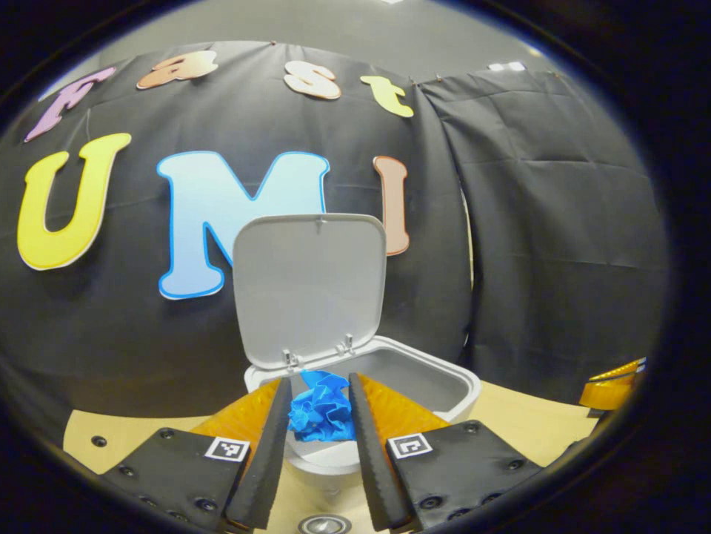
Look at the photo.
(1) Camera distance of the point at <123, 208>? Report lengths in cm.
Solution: 30.0
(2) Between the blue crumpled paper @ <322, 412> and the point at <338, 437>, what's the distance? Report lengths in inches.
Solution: 0.8
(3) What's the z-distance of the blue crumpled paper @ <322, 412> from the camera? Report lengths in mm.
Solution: 107
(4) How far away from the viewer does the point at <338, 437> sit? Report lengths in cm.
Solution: 9.7
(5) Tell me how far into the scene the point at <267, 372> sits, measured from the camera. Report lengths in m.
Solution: 0.264
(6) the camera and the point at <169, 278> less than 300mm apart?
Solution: No
